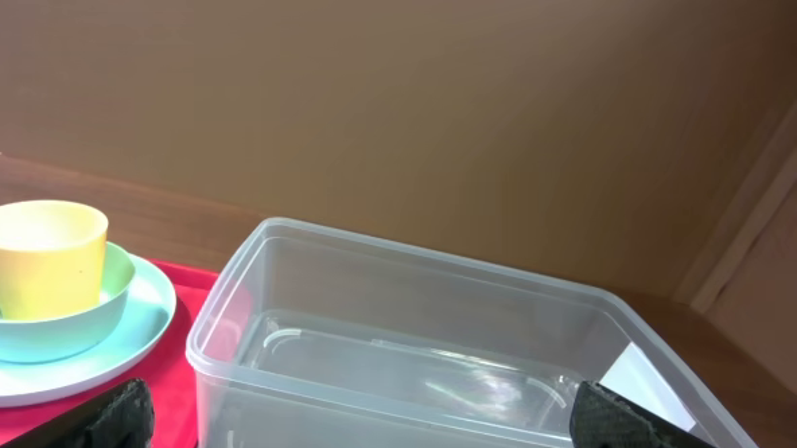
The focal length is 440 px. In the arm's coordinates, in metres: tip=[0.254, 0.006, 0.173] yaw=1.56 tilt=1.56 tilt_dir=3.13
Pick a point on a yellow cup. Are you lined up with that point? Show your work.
Yellow cup: at (38, 237)
Where the gripper would land if lowered vertically: below the image
Error right in the image ≈ -0.211 m
Error up in the image ≈ 0.204 m
Image right, in the arm's axes = (cos(yaw), sin(yaw)) = (cos(1.56), sin(1.56)) = (0.011, 1.000)
Image up, in the arm's axes = (-sin(yaw), cos(yaw)) = (-1.000, 0.011)
Move = error right * image right + error up * image up = -0.211 * (0.011, 1.000) + 0.204 * (-1.000, 0.011) = (-0.206, -0.209) m
Target = tip + move = (0.254, 0.006) + (-0.206, -0.209) = (0.048, -0.203) m
Length of the move = sqrt((-0.206)^2 + (-0.209)^2) = 0.293 m
Lined up (within 0.02 m)? 0.293 >= 0.02, so no
